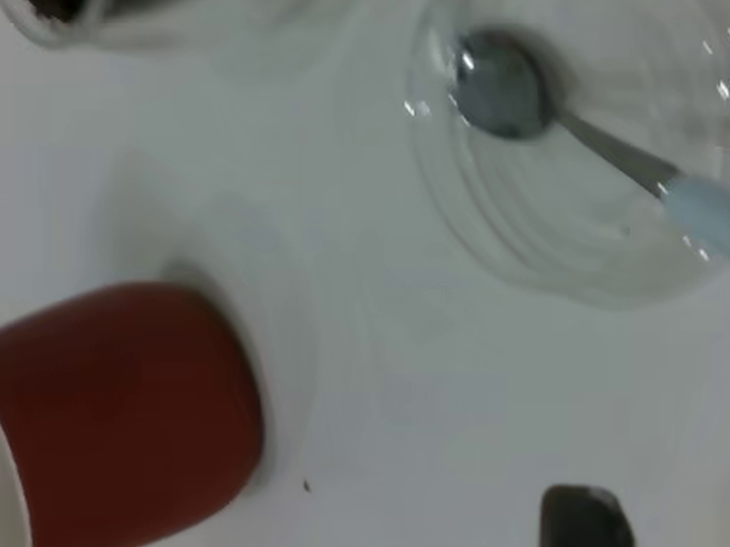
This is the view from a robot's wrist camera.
Q1. How much further away from here is pixel x=49, y=168 than pixel x=561, y=20? (Unit: cm) No need to be exact.
A1. 26 cm

Q2. Give me the depth of pixel x=318, y=374. (Unit: cm) No need to be exact.
A2. 37 cm

Q3. Does the gap between the lens and pixel x=619, y=495 exceed 10 cm? (yes/no)
A3. yes

Q4. If I'm looking through this camera, how far away is pixel x=245, y=14? (Unit: cm) No need to be exact.
A4. 35 cm

Q5. From where this photo was taken, how far away is pixel x=567, y=264? (Unit: cm) No need to be exact.
A5. 27 cm

Q6. Pixel x=322, y=43: more than 43 cm from the lens or not? (yes/no)
A6. no

Q7. How distant is pixel x=567, y=264 from pixel x=619, y=495? (Unit: cm) No need to be exact.
A7. 6 cm

